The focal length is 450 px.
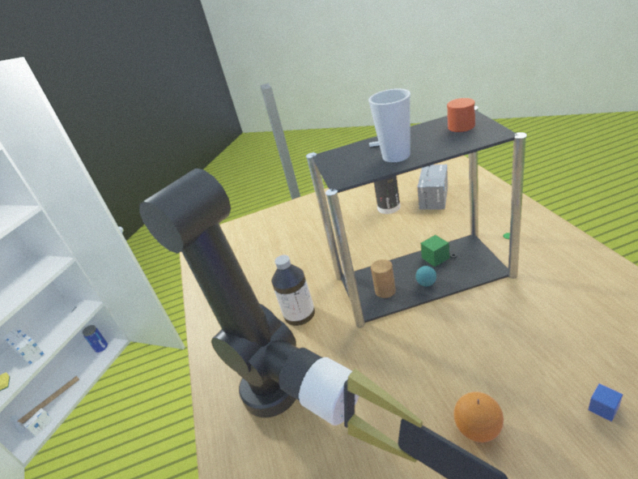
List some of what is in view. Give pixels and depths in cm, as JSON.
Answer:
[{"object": "bottle", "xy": [292, 292], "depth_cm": 90.6}, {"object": "cup", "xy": [392, 122], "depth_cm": 73.5}, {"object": "cube", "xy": [605, 402], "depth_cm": 65.9}]

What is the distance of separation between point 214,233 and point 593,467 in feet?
2.004

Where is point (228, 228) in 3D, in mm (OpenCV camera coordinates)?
(-267, -31, 1340)

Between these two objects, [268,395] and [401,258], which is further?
[401,258]

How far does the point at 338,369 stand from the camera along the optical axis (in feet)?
2.186

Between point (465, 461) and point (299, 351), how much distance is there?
0.899 feet

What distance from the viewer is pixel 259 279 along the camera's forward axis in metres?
1.115

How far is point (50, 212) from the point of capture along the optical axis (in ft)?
6.038

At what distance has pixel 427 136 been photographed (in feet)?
2.754

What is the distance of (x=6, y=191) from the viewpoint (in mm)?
1840

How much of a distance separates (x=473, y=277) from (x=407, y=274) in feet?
0.454

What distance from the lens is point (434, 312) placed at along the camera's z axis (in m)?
0.910

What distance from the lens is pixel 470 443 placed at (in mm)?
684

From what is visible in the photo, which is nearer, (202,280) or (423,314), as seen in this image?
(202,280)

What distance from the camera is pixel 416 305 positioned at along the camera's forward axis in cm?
93.1

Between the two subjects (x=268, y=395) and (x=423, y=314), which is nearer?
(x=268, y=395)

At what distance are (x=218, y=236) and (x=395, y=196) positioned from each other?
68.2 centimetres

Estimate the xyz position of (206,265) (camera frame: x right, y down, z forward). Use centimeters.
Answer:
(-15.6, 3.6, 62.9)
